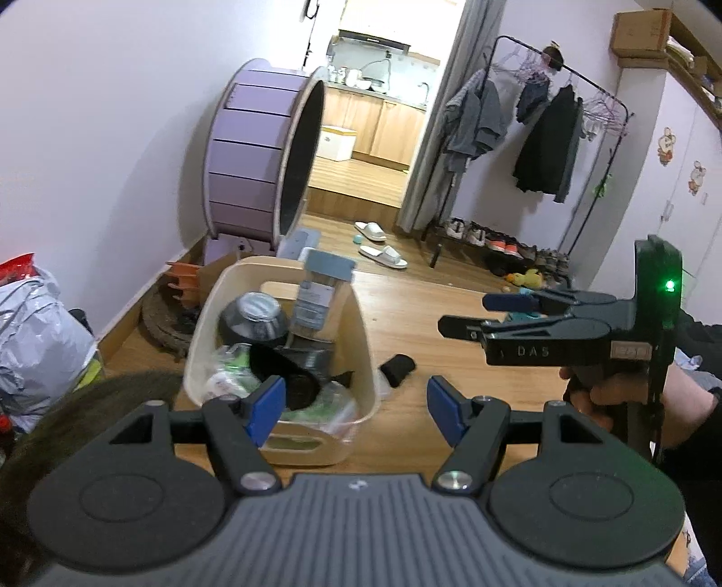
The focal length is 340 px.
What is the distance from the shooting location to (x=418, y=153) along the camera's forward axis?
1924mm

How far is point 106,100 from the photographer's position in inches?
20.23

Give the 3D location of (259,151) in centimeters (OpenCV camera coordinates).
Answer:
(-30.9, -48.8, 96.0)

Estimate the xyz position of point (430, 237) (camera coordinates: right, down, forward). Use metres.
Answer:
(0.488, -0.450, 2.171)

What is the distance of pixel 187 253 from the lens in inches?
49.83

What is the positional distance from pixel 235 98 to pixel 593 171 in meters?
2.26

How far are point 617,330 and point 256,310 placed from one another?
0.29 meters

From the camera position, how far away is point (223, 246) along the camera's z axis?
48.65 inches

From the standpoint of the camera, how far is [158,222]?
3.227 ft

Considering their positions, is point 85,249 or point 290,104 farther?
point 290,104

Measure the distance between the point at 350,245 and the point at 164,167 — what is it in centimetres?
115.3

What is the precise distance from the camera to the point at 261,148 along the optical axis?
95.5cm

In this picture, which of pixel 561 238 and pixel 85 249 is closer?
pixel 85 249

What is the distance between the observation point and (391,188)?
256.4cm

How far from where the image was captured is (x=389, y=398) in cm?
33.2

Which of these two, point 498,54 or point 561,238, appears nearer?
point 498,54

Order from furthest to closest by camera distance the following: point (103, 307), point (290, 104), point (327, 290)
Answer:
point (290, 104) > point (103, 307) > point (327, 290)

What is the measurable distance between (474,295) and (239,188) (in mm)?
840

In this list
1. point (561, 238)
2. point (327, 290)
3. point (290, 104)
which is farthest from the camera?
point (561, 238)

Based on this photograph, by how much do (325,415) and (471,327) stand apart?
11.6 cm

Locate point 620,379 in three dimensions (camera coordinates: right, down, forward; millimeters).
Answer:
(183, 51, 177)

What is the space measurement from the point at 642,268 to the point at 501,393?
25.9 cm

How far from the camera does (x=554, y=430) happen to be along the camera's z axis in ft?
0.23
